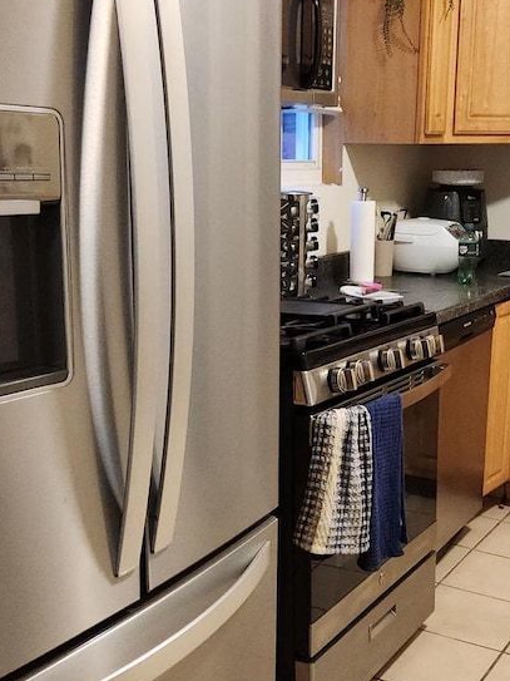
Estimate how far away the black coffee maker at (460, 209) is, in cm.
382.2
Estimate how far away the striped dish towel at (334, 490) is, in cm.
198.1
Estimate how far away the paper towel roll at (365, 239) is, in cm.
310.9
